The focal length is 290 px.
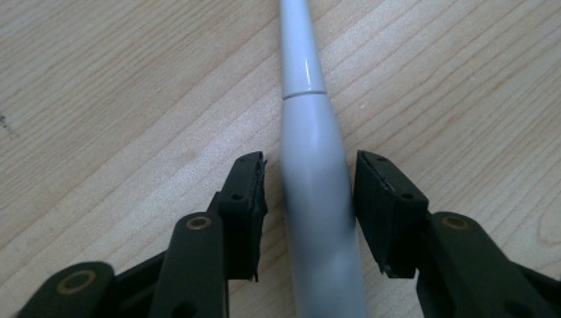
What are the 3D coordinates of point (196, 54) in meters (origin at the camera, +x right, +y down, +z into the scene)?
(-0.034, -0.042, 0.116)

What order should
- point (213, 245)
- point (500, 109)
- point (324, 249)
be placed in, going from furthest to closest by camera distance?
point (500, 109) > point (324, 249) > point (213, 245)

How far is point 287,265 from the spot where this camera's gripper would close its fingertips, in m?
0.036

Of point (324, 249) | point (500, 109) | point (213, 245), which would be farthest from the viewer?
point (500, 109)

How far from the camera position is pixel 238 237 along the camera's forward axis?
2.84 inches

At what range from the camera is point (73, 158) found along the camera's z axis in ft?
0.386

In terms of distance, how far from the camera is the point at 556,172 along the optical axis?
111 mm

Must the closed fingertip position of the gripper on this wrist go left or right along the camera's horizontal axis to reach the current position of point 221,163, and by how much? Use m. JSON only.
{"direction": "left", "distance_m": 0.033}

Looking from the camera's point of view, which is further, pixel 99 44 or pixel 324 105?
pixel 99 44

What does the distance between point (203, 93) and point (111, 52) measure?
0.042 m

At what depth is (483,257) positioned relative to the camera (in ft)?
0.185

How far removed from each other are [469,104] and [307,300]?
96 millimetres

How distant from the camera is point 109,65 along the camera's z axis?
0.117 metres

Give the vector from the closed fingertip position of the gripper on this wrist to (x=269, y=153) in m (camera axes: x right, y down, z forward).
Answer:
(-0.014, -0.010, 0.002)

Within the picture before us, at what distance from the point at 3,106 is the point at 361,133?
5.82 inches

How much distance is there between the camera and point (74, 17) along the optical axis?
11.7cm

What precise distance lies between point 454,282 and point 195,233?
54 mm

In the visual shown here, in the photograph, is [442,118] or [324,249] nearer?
[324,249]

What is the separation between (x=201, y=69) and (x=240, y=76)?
0.016m

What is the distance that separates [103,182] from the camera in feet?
0.385

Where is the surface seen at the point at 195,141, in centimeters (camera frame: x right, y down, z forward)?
(-3.5, -0.7, 11.6)

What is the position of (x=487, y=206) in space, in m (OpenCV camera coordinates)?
(0.081, 0.018, 0.112)

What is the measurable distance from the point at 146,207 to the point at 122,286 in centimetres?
6.1

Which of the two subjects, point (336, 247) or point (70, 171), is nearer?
point (336, 247)

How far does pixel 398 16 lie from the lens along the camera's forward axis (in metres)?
0.113

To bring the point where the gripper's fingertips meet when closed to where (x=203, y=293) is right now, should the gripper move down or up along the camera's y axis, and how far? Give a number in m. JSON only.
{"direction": "down", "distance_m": 0.016}

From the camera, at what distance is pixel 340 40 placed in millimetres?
114
